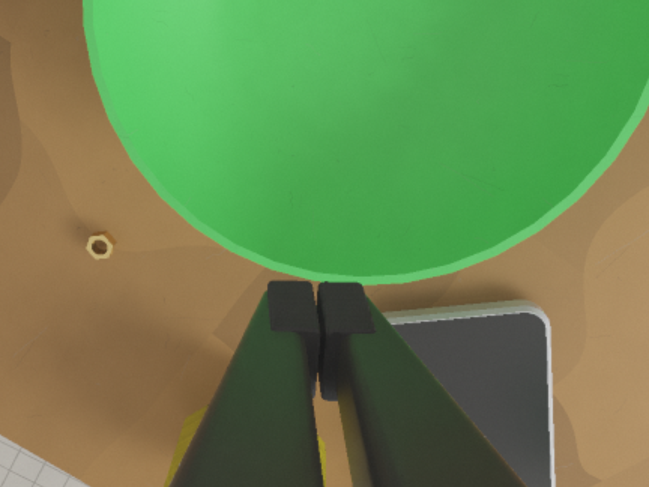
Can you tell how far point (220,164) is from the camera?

About 8.4 in

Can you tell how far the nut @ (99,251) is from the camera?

About 9.7 in

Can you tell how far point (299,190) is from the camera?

About 8.8 in

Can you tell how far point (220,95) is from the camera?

About 8.5 in

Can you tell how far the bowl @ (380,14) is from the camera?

About 8.4 in

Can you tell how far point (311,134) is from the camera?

About 8.9 in

